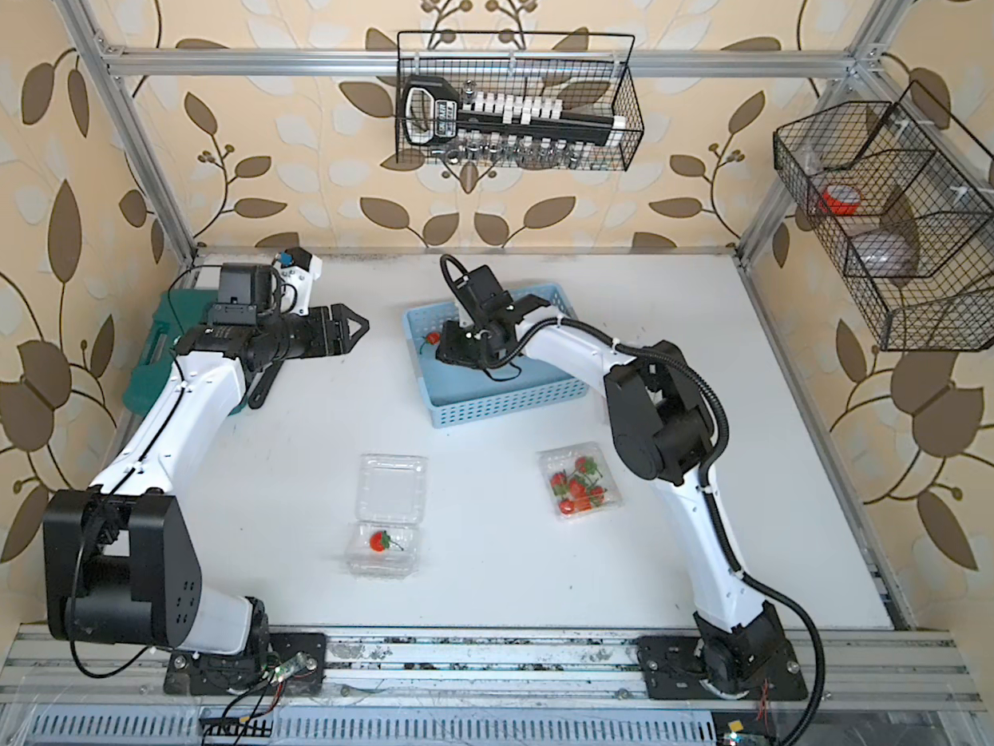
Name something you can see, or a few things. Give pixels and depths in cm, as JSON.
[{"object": "strawberry in left clamshell", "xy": [380, 541], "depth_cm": 84.1}, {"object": "red tape roll", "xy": [827, 204], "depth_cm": 83.7}, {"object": "black white tool set", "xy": [435, 113], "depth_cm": 86.0}]
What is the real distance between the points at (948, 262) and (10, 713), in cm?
130.4
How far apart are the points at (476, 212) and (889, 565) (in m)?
0.895
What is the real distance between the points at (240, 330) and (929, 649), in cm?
98.5
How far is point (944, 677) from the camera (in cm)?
76.0
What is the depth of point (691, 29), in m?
0.912
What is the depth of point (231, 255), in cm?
124.1
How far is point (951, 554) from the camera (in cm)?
78.2
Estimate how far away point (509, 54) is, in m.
0.931
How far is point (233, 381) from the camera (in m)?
0.589
